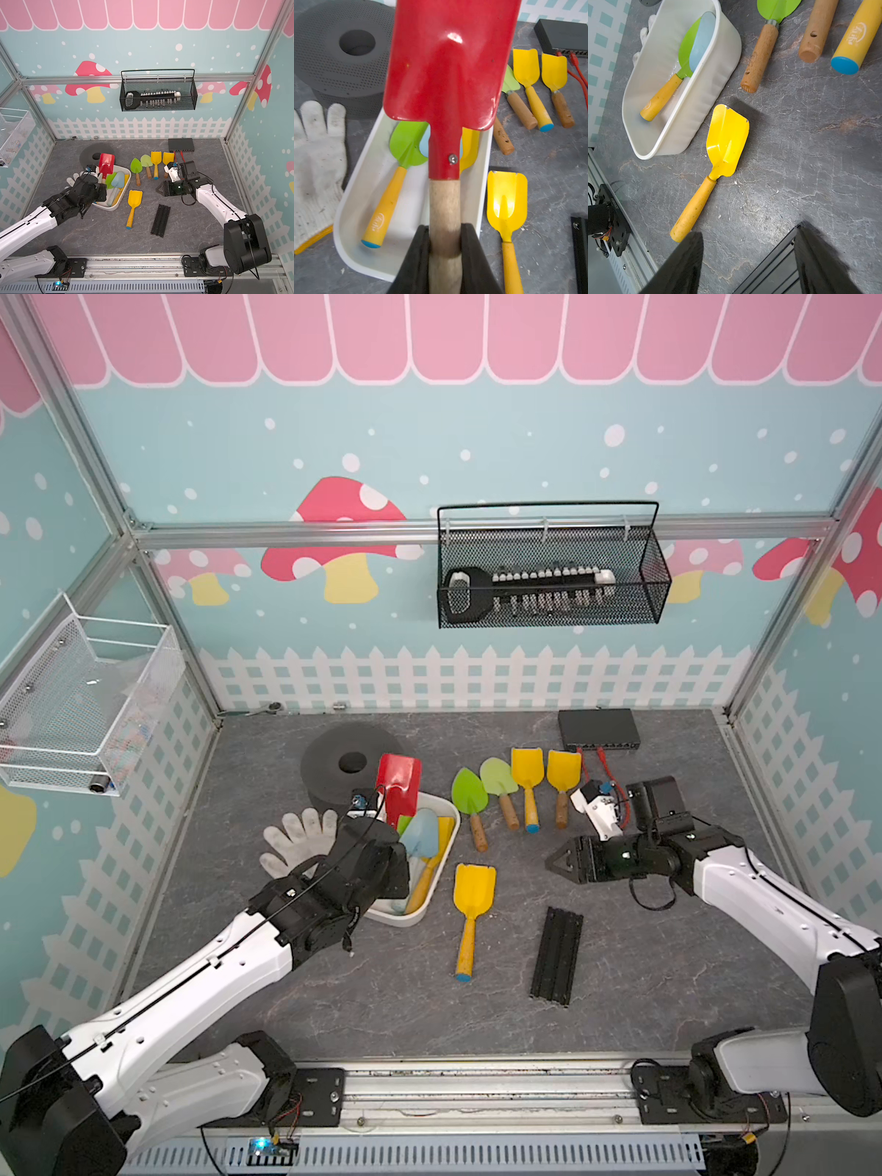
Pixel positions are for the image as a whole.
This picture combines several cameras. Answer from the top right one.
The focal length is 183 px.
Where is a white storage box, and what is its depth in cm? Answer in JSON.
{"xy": [706, 96], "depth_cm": 26.2}
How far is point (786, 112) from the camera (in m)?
0.224
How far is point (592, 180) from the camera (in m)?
0.576
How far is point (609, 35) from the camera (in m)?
0.580
